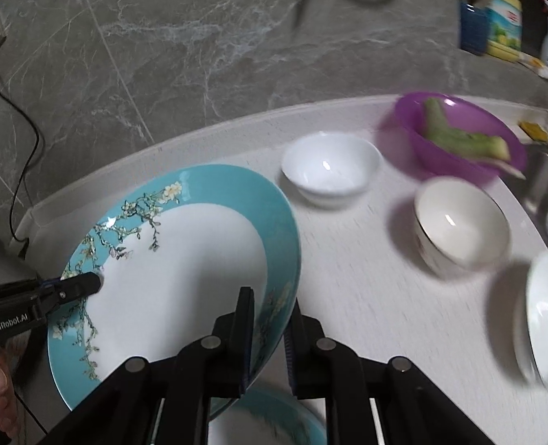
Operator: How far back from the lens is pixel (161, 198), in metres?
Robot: ~0.219 m
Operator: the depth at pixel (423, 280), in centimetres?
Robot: ~25.4 cm
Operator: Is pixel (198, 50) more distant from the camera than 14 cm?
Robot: yes
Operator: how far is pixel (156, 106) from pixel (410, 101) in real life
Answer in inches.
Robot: ~18.2 in
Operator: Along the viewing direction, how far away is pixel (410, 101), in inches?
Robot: ~14.1 in
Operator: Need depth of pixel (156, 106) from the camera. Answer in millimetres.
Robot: ~385 mm
